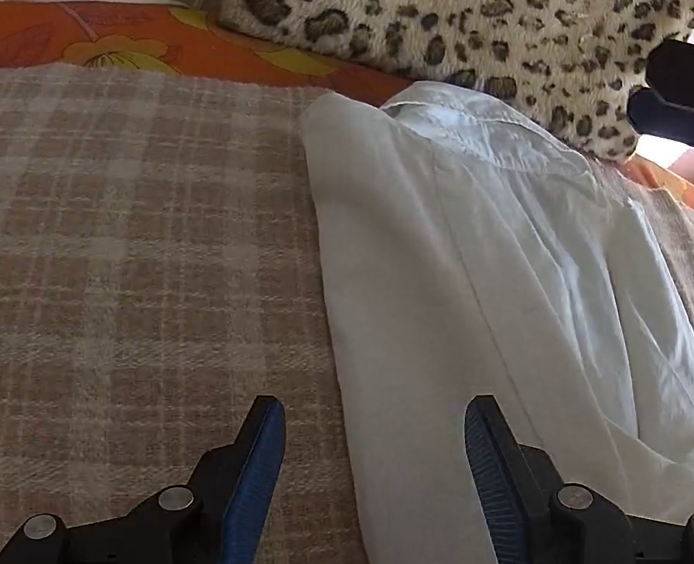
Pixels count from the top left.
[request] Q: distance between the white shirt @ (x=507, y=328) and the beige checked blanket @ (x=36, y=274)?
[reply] 6.4 inches
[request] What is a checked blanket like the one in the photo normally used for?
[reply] It is normally used to cover a bed and keep people warm.
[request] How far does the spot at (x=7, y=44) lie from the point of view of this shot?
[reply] 7.8 inches
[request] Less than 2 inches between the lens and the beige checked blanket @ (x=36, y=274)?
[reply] No
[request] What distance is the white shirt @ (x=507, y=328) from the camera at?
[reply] 5.8 inches
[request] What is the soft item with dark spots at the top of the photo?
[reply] It is a fuzzy leopard-print item, such as a blanket or cushion.
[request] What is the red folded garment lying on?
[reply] The folded garment is white, not red, and it lies on a checked blanket.
